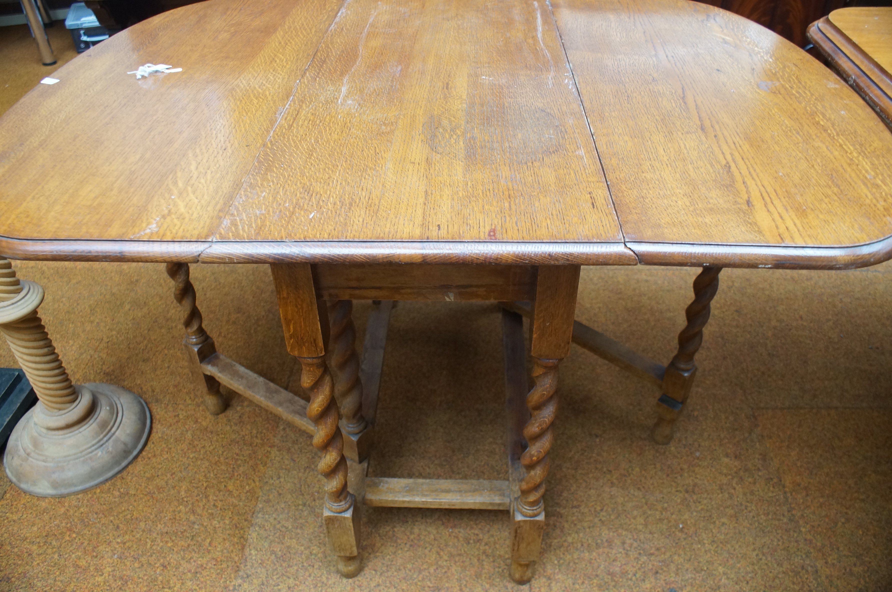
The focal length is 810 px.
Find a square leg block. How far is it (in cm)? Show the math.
Position in the image: (343, 530)
Endpoints: (344, 556), (349, 494)
Span in pixels = √((349 - 344)² + (556 - 494)²) = 62 px
Actual span ≈ 10.9 cm
Depth = focal length · actual span / span in pixels = 810 · 10.9 / 62 = 142.4 cm
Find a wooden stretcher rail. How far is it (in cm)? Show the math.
Position in the image: (607, 349)
Endpoints: (503, 302), (662, 377)
Span in pixels = √((662 - 503)² + (377 - 302)²) = 176 px
Actual span ≈ 36.6 cm
Depth = focal length · actual span / span in pixels = 810 · 36.6 / 176 = 168.4 cm
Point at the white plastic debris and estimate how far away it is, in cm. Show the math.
Position in the image: (153, 69)
Endpoints: (128, 72), (181, 68)
Span in pixels = √((181 - 128)² + (72 - 68)²) = 53 px
Actual span ≈ 9.4 cm
Depth = focal length · actual span / span in pixels = 810 · 9.4 / 53 = 143.7 cm
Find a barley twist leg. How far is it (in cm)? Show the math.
Position in the image: (332, 466)
Endpoints: (314, 357), (351, 577)
Span in pixels = √((351 - 314)² + (577 - 357)²) = 223 px
Actual span ≈ 37.0 cm
Depth = focal length · actual span / span in pixels = 810 · 37.0 / 223 = 134.4 cm
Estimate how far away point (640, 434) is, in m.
1.769
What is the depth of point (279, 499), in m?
1.634
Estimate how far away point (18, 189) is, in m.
1.109
